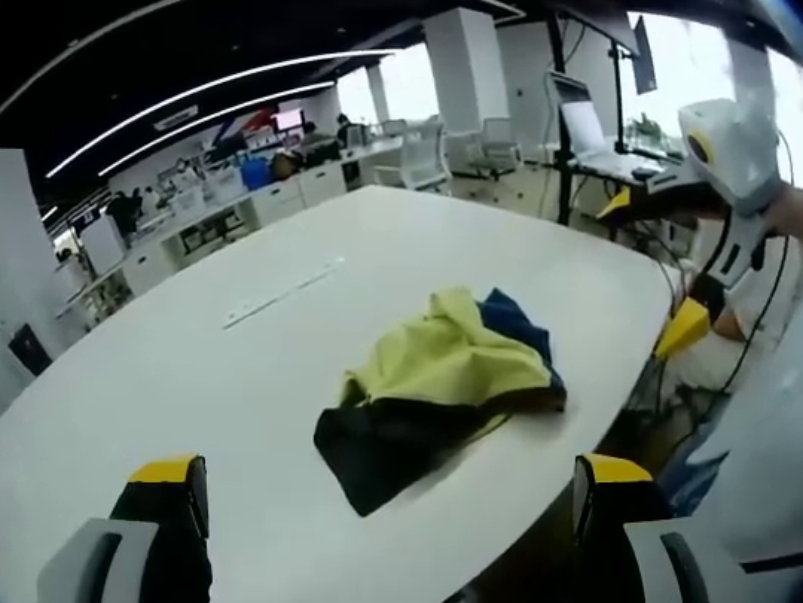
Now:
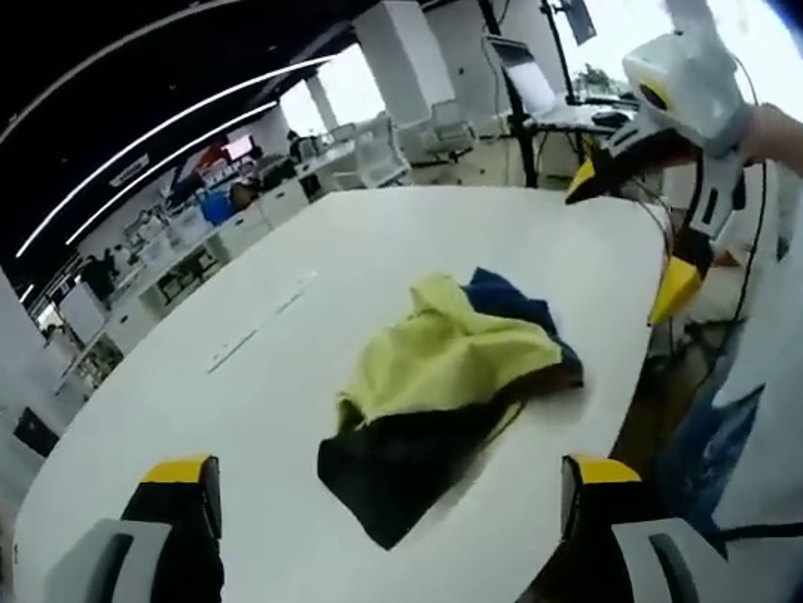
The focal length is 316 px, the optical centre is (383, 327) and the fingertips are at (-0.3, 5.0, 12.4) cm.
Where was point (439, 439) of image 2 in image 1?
[430, 428]
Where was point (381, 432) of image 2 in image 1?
[384, 412]
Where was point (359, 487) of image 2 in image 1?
[353, 457]
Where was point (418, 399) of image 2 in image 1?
[419, 390]
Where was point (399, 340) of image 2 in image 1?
[413, 337]
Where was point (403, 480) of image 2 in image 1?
[394, 457]
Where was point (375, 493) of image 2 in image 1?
[370, 464]
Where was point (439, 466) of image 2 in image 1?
[425, 452]
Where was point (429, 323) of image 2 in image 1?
[442, 328]
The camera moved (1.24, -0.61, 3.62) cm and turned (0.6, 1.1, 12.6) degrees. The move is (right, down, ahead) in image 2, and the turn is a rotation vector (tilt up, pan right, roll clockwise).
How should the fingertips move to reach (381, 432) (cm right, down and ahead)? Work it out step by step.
In image 1: (384, 412)
Lens distortion: too large to triangulate
Estimated depth: about 23.9 cm
Right of the camera: about -0.1 cm
Down from the camera: about 8.2 cm
Offset = (right, down, depth) - fingertips = (-0.1, 8.2, 23.9) - (-0.3, 5.0, 12.4) = (0.2, 3.2, 11.5) cm
Would the fingertips close on that exact spot? no
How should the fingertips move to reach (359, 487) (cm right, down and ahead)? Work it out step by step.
In image 1: (353, 457)
Lens distortion: too large to triangulate
Estimated depth: about 25.4 cm
Right of the camera: about -2.1 cm
Down from the camera: about 14.2 cm
Offset = (right, down, depth) - fingertips = (-2.1, 14.2, 25.4) - (-0.3, 5.0, 12.4) = (-1.8, 9.2, 13.0) cm
Would the fingertips close on that exact spot? no
